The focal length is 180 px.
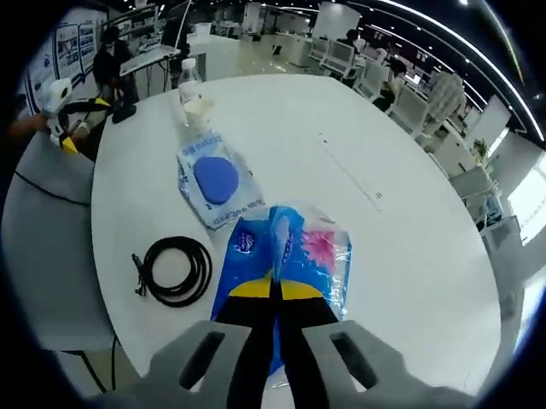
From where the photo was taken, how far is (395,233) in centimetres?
33.7

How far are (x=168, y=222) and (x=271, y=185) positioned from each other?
0.664 ft

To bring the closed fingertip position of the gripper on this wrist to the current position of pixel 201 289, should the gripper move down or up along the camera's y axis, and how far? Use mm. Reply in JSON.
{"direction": "down", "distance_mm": 67}

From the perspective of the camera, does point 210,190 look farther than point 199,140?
No

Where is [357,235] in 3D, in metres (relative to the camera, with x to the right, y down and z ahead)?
(0.156, 0.066, 0.318)

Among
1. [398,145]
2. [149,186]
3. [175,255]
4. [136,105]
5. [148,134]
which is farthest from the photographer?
[398,145]

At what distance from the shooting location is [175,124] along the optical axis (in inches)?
15.83

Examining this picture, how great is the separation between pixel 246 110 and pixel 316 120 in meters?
0.215

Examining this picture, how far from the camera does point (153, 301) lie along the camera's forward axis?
19.0 centimetres

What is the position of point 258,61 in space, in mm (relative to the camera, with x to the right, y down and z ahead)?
(-404, -3222, 3226)

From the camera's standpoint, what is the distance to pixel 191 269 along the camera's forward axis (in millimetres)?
226

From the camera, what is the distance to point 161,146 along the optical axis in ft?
1.161

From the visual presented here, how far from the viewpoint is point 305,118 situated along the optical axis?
512mm

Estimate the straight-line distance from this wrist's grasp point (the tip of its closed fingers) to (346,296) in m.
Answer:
0.189

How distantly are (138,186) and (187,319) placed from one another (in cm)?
26.8

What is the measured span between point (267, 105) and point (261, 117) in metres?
0.084

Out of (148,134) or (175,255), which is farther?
(148,134)

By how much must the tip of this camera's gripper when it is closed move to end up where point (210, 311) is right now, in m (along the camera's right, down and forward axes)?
(-0.104, 0.099, 0.078)

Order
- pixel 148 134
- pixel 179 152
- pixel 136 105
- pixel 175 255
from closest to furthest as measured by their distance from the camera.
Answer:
1. pixel 175 255
2. pixel 179 152
3. pixel 148 134
4. pixel 136 105

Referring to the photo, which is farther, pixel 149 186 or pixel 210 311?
pixel 149 186

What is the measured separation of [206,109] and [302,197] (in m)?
0.268

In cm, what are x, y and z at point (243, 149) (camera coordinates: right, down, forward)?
(-7.3, -11.6, 38.6)

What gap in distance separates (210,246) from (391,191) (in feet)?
1.450

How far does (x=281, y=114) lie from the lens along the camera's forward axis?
49.8cm

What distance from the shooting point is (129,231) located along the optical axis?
23.6cm

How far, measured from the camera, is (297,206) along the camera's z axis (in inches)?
12.96

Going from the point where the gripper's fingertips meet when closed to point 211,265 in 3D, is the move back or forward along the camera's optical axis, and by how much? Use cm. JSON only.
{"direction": "forward", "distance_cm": 11.0}
